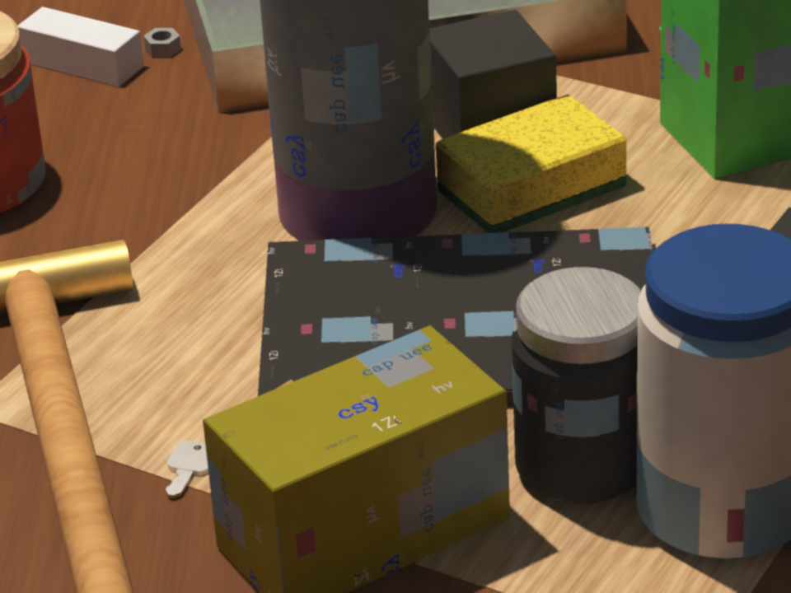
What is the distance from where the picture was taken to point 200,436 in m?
1.30

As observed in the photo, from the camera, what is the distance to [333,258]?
4.618 ft

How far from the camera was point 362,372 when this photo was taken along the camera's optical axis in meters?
1.21

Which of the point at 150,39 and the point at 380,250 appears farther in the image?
the point at 150,39

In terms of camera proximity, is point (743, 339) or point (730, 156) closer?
point (743, 339)

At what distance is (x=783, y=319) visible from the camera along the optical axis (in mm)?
1136

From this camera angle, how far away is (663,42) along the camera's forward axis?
1.49 metres

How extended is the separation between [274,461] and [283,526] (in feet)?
0.09

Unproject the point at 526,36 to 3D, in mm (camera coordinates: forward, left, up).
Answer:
(1494, -74, 147)

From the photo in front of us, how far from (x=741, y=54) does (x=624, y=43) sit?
0.546 feet

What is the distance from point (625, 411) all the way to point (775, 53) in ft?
1.01

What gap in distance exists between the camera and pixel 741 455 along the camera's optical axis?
1168 mm

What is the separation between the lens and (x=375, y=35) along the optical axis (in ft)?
4.45

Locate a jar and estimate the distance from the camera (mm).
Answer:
[577,385], 1200 mm

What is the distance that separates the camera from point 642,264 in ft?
4.56

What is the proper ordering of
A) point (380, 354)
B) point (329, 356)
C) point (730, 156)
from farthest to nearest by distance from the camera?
point (730, 156), point (329, 356), point (380, 354)

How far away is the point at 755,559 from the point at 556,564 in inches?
3.56

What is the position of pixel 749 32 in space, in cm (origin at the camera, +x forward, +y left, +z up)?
(142.5, -19.0, 14.2)

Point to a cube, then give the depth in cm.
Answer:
(488, 71), 146.6 cm
